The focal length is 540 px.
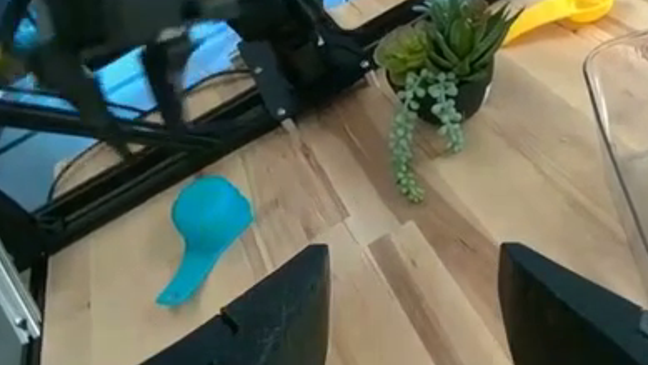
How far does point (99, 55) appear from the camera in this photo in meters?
0.332

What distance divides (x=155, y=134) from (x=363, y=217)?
251 millimetres

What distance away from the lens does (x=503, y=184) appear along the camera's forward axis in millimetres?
442

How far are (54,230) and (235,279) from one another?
255 mm

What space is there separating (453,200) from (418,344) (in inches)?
5.11

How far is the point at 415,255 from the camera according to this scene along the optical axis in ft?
1.416

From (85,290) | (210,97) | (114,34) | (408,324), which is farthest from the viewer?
(210,97)

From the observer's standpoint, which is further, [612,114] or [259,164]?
[259,164]

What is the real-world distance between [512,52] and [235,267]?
351mm

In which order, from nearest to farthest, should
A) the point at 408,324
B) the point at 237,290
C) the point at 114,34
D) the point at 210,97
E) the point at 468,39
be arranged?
the point at 114,34 → the point at 408,324 → the point at 468,39 → the point at 237,290 → the point at 210,97

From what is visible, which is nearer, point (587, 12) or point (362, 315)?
point (362, 315)

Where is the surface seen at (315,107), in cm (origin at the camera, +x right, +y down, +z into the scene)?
(-0.8, -8.5, 61.7)

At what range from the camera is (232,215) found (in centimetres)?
52.5

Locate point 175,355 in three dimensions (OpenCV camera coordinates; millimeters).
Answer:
(-17, 20, 64)

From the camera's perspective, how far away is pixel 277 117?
0.602m

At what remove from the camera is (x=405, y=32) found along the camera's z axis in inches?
19.60

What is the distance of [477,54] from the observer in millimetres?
446

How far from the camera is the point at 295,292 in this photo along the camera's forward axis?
81 mm

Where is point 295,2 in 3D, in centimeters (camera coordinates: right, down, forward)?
(-2.7, -18.2, 54.9)

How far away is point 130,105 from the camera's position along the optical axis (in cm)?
77.1

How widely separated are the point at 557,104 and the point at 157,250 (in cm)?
41.4

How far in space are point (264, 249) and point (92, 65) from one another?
23.2 centimetres

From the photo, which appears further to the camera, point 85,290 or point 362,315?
point 85,290
